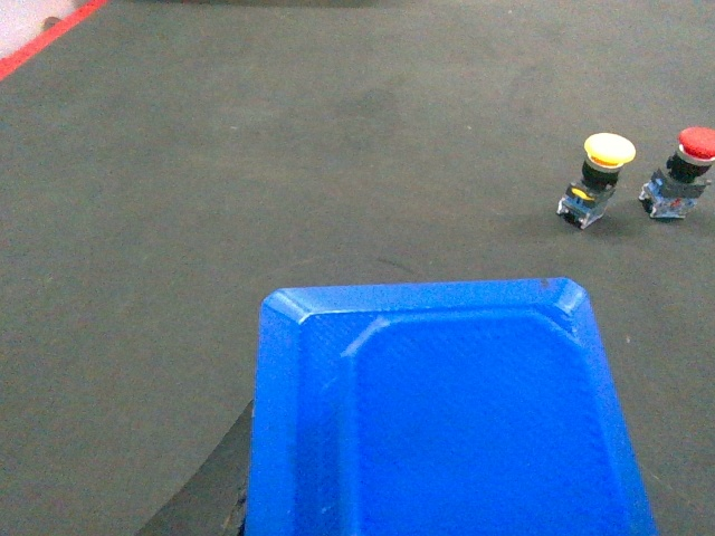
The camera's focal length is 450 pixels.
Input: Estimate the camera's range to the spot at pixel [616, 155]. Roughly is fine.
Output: About 36cm
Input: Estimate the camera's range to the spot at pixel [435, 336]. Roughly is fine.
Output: About 6cm
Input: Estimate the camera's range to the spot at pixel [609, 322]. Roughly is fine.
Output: About 35cm
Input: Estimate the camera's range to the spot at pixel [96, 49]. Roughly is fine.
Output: About 71cm
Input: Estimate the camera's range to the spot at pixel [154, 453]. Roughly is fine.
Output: About 28cm
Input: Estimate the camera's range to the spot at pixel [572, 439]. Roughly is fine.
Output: About 6cm
